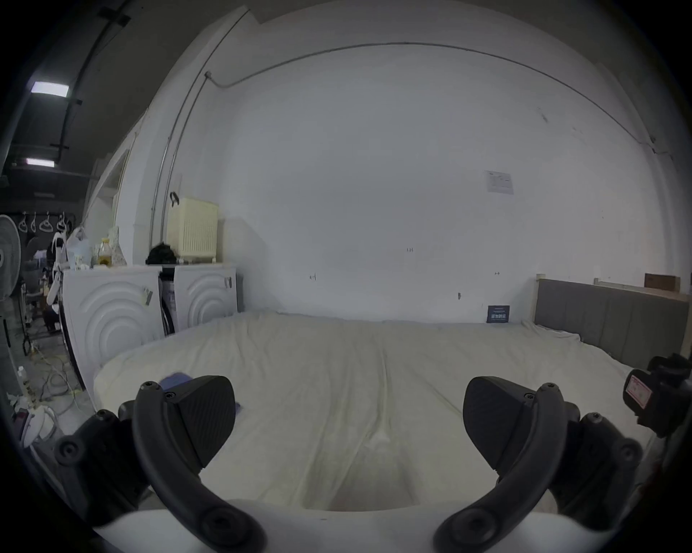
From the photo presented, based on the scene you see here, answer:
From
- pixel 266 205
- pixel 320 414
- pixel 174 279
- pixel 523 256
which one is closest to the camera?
pixel 320 414

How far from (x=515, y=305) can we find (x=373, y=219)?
1.149 meters

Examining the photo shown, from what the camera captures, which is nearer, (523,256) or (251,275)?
(523,256)

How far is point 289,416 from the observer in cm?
39.1

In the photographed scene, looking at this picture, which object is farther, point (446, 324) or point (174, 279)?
point (446, 324)

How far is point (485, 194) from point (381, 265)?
0.881 meters

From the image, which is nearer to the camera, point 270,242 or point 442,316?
point 442,316

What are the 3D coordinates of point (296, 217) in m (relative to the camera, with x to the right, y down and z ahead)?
(-0.356, -0.430, 1.411)

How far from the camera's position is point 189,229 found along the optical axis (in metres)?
1.158

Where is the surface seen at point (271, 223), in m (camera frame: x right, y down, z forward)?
(-0.568, -0.413, 1.461)

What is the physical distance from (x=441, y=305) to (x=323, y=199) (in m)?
1.059

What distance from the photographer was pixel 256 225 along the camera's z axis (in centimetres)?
149.4

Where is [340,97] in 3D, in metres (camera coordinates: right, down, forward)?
(-0.047, -1.515, 1.287)

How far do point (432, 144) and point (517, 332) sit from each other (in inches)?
52.06

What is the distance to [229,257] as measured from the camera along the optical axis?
5.163 ft

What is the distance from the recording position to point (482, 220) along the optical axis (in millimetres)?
1123

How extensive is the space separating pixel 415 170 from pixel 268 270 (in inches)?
50.24

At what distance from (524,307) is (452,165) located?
3.629 ft

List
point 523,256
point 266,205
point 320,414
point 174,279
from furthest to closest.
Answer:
point 266,205 → point 523,256 → point 174,279 → point 320,414

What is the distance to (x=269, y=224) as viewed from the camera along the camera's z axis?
4.806ft

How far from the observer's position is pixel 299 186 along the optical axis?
1396 millimetres

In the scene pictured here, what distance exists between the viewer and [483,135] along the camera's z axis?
1.058 meters

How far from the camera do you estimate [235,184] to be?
1535 millimetres
